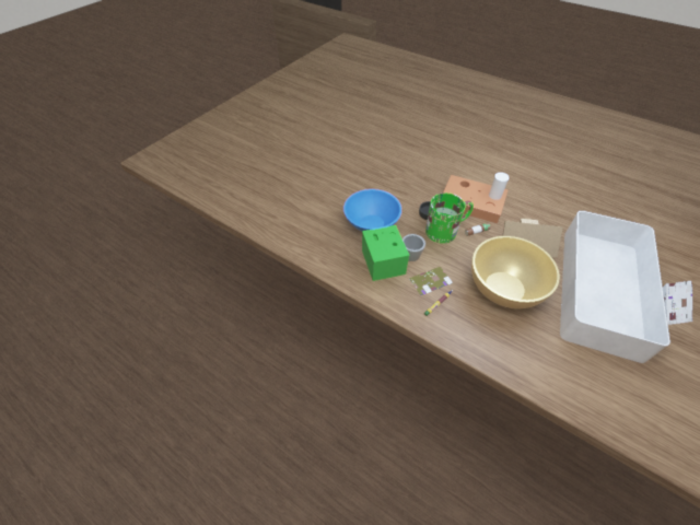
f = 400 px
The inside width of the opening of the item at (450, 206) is 8 centimeters.
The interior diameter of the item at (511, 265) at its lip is 17 centimeters.
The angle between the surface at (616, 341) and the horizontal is 90 deg.
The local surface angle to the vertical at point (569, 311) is 0 deg.
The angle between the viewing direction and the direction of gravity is 39 deg.
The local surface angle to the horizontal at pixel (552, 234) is 48 deg.
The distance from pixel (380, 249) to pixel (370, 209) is 20 centimeters.
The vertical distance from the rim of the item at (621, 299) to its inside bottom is 7 centimeters.
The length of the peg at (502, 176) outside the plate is 6 centimeters.
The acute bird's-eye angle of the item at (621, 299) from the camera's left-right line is 69 deg.
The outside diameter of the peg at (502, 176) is 3 centimeters.
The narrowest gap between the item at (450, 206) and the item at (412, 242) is 5 centimeters.
